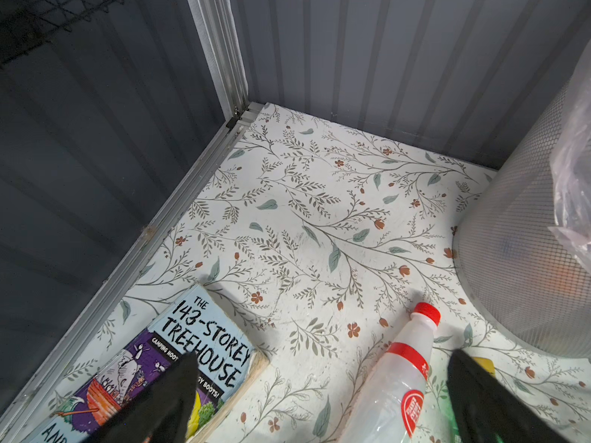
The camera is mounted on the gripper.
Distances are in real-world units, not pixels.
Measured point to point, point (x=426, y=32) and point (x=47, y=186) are 498 millimetres apart.
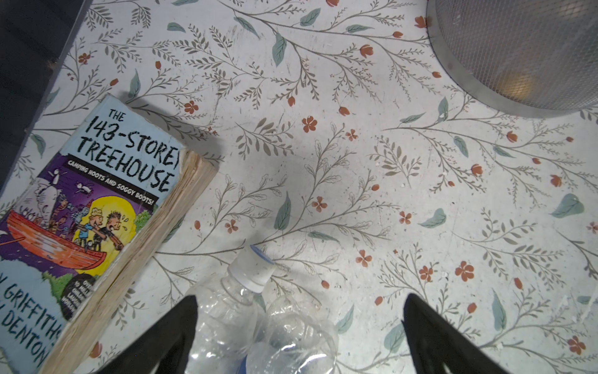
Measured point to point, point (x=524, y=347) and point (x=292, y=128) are 280 millimetres apart.
